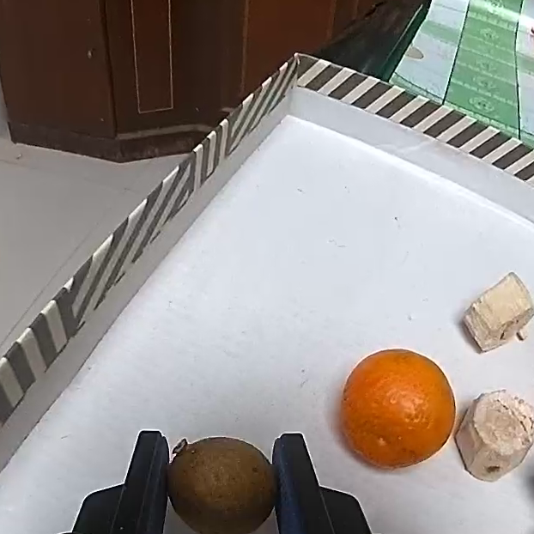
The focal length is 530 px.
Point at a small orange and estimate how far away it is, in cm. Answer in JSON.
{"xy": [397, 397], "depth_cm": 13.4}
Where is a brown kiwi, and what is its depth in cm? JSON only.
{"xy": [221, 486], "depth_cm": 11.0}
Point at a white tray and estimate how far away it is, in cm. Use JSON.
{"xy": [345, 234], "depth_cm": 21.1}
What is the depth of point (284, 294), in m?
0.189
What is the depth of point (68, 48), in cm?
126.2
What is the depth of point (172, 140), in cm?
153.3
